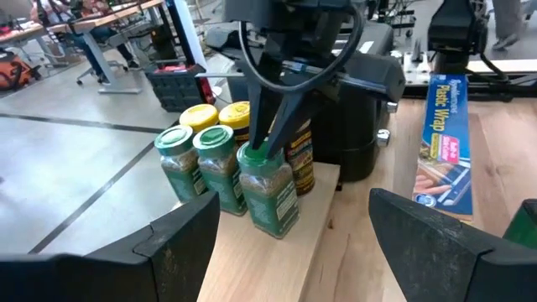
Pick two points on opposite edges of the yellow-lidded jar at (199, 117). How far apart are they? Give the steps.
Real span: about 4.6 cm
Edges: (182, 124), (217, 110)
Span in the image = sqrt((217 - 182)^2 + (124 - 110)^2) = 38 px
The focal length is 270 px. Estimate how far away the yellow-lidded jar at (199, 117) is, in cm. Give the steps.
Distance from the camera = focal length * real span / span in the image = 270 * 4.6 / 38 = 32.7 cm
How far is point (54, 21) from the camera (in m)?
3.154
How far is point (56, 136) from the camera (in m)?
2.762
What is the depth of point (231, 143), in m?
0.293
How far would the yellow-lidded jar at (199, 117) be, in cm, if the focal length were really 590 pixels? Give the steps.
Distance from the camera = focal length * real span / span in the image = 590 * 4.6 / 38 = 71.4 cm
